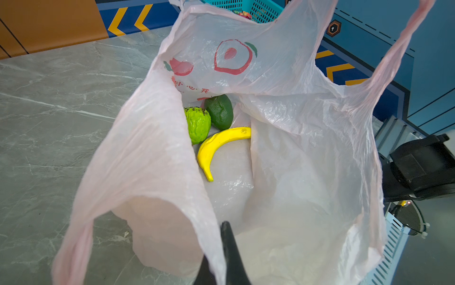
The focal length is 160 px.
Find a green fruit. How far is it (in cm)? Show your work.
Pixel: (198, 120)
Endpoints: (196, 107), (202, 141)
Size in pixels = √((202 - 196)² + (141 - 107)²) = 35 px
True size ≈ 6.4 cm
Distance from the camera = focal length × true size / size in pixels = 160 × 6.4 / 35 = 29.3 cm
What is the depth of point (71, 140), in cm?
31.5
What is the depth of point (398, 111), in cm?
51.2
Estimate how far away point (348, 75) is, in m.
0.57
